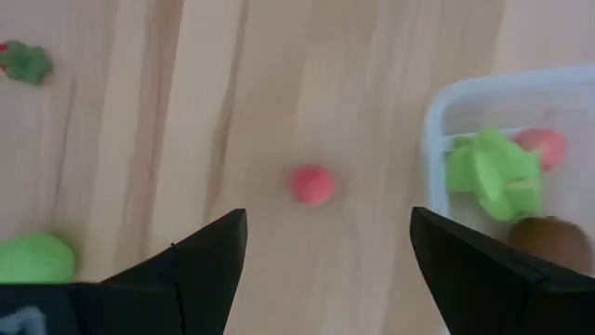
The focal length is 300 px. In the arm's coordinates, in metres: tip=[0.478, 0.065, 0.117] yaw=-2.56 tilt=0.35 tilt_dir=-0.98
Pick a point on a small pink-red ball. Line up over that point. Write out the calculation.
Small pink-red ball: at (310, 184)
Spot straight below the gripper: (313, 195)
Offset right in the picture ≈ -0.002 m
Offset up in the picture ≈ 0.007 m
Picture right, in the arm's axes = (cos(yaw), sin(yaw)) = (cos(-2.56), sin(-2.56)) = (-0.836, -0.549)
Picture up, in the arm's axes = (-sin(yaw), cos(yaw)) = (0.549, -0.836)
Move = offset right · picture right + offset up · picture up = -0.002 · (-0.836, -0.549) + 0.007 · (0.549, -0.836) = (0.006, -0.005) m
Target = tip + move = (0.478, 0.065) + (0.006, -0.005) = (0.484, 0.060) m
Distance to move = √(0.006² + (-0.005)²) = 0.008 m
Lined up to begin with (within 0.02 m)? 0.008 < 0.02, so yes
